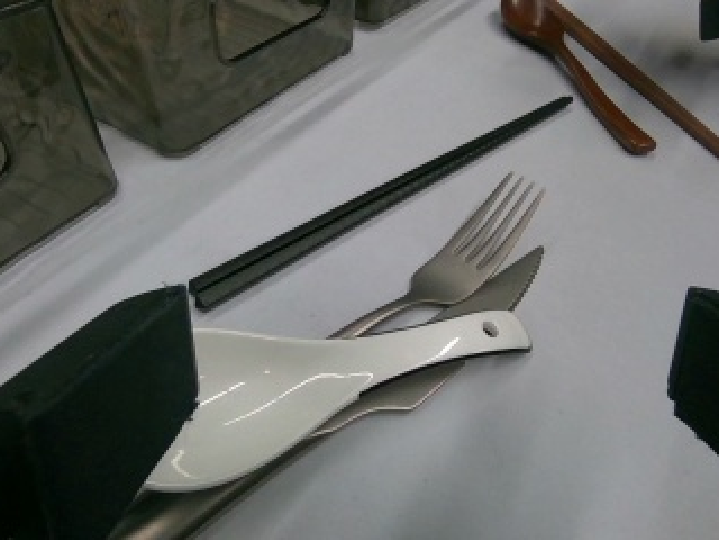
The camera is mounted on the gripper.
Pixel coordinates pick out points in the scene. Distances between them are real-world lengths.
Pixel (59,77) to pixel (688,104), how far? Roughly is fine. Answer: 33cm
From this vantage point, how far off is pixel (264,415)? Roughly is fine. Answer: 13cm
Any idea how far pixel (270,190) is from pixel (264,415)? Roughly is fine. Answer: 11cm
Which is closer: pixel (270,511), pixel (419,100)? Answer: pixel (270,511)
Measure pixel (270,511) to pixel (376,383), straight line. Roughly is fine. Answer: 4cm
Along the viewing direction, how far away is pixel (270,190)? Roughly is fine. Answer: 22cm
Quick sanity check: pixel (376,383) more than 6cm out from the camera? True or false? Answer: true
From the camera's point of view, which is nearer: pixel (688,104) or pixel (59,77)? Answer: pixel (59,77)
